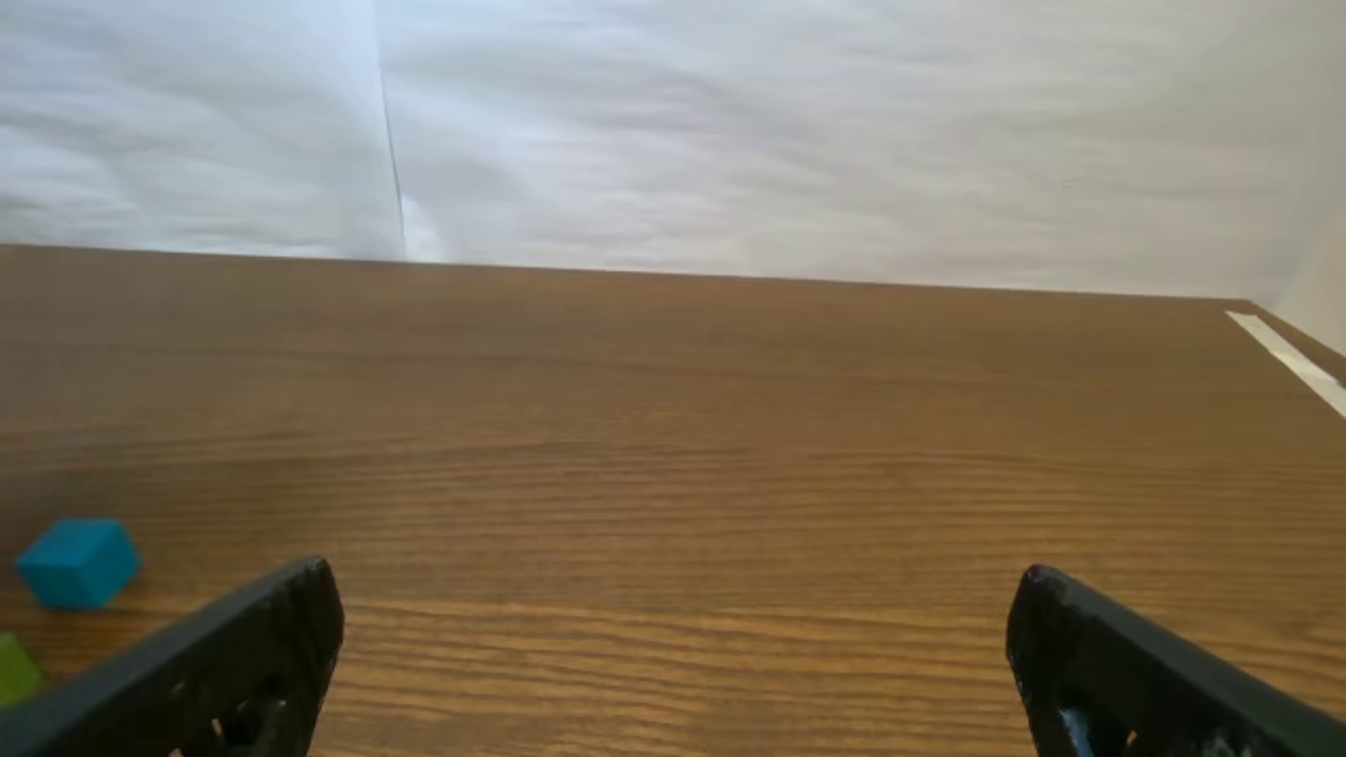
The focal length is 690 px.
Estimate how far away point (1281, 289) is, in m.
0.660
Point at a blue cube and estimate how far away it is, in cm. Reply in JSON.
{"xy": [78, 562], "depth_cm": 28.9}
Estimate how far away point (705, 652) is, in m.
0.295
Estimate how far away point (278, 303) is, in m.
0.552
